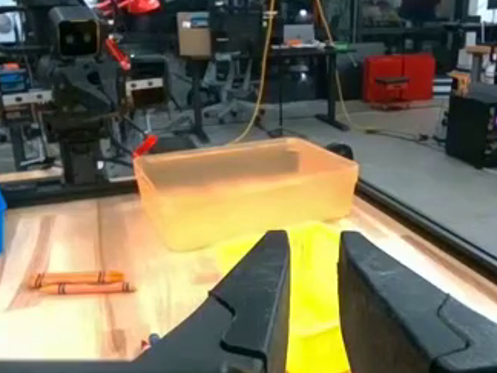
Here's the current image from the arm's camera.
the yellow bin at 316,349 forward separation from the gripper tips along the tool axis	6.9 in
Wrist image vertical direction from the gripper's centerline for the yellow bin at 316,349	down
